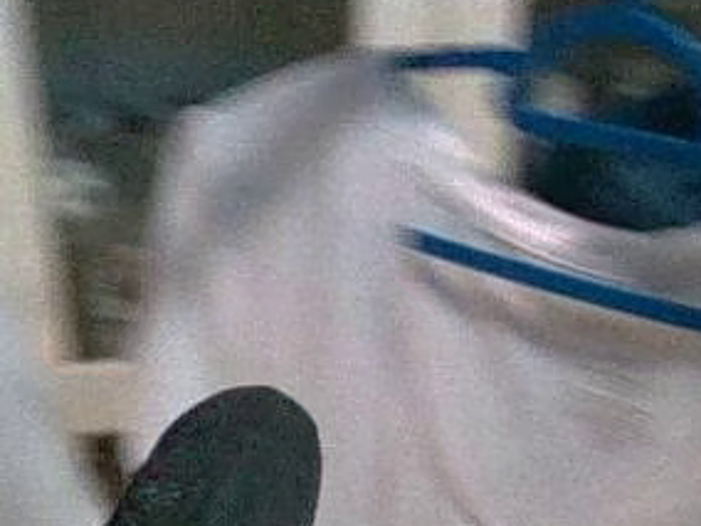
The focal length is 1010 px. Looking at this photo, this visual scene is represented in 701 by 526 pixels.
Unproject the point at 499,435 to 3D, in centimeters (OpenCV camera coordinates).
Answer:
(5.5, 6.3, 36.2)

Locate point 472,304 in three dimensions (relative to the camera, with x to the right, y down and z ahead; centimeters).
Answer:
(4.3, 1.5, 35.2)

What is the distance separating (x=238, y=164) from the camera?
384 millimetres

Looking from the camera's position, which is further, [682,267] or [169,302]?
[169,302]

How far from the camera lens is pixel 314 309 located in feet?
1.26

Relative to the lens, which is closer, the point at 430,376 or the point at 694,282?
the point at 694,282

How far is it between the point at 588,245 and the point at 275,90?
0.411 ft

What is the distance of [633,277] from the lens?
317 millimetres

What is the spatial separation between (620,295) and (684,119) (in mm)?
58

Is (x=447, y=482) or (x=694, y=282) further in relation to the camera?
(x=447, y=482)

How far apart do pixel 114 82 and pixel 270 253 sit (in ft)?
1.65

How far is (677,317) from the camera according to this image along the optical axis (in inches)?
12.08

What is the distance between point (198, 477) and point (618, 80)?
0.27m

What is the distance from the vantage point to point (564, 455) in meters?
0.35

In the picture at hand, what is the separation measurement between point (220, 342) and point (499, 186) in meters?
0.14

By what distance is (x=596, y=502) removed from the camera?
0.34 metres

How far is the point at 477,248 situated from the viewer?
343 millimetres

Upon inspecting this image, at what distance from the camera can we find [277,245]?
1.259 feet

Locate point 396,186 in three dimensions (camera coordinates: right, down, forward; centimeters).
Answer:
(1.6, -2.6, 35.4)

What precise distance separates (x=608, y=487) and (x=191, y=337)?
18.1 centimetres

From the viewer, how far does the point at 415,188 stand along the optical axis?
1.151 ft
